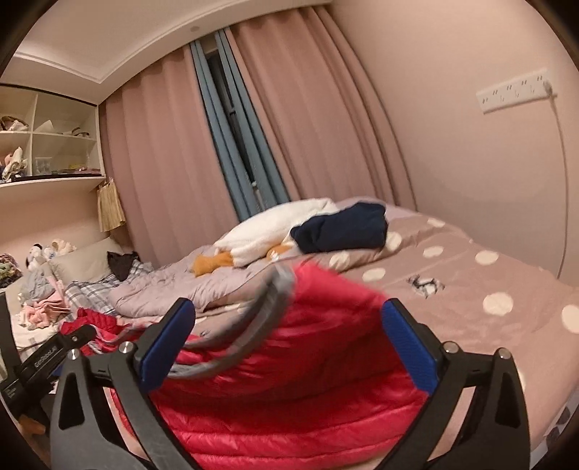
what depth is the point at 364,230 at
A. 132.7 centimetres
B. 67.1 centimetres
B.
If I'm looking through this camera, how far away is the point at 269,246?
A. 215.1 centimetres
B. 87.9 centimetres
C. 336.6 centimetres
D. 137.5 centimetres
B.
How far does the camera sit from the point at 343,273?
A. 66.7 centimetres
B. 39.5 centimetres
A.
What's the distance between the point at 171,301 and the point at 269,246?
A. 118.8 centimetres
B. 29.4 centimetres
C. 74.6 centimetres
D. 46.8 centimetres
D.
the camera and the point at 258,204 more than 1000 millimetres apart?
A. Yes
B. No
A.
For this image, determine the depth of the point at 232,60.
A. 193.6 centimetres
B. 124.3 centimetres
B.
